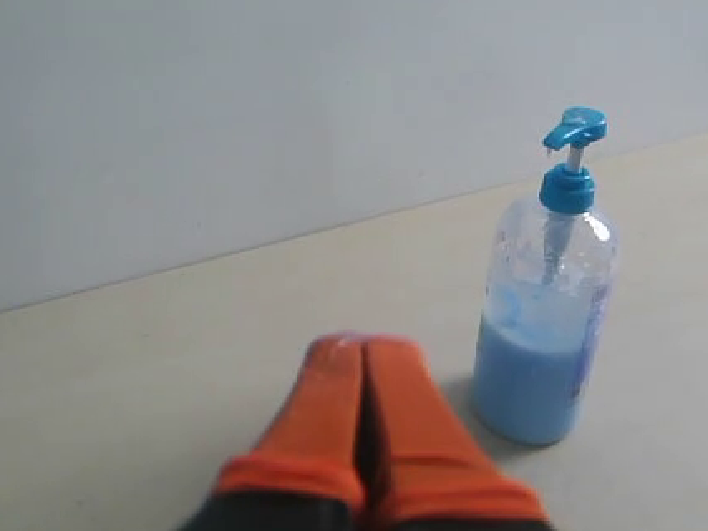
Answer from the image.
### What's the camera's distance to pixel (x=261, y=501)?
7.8 cm

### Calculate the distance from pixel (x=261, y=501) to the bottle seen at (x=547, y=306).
49.3 cm

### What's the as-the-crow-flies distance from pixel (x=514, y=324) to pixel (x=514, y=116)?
37.6 cm

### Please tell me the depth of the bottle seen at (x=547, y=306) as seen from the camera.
55.1 cm

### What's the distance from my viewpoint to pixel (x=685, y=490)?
59.7 cm

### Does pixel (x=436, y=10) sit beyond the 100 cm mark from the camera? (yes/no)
no

